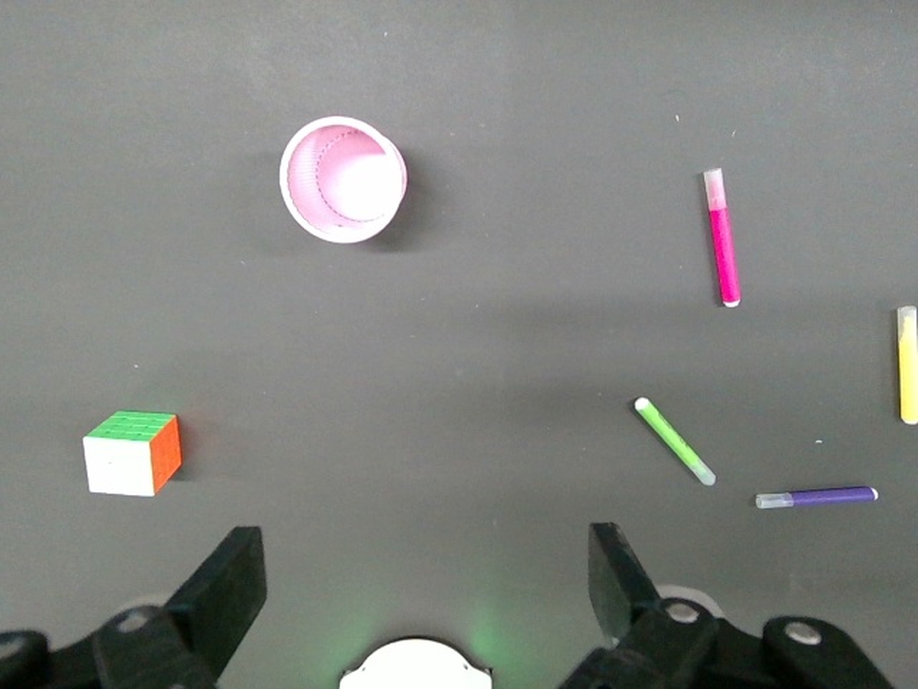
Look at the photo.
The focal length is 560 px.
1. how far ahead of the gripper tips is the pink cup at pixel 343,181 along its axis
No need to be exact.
~14 in.
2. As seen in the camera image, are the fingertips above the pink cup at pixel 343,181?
No.
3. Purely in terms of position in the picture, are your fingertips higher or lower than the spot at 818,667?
Higher.
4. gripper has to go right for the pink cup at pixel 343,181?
No.
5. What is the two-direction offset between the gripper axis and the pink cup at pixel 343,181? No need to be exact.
4 in to the left; 7 in up.
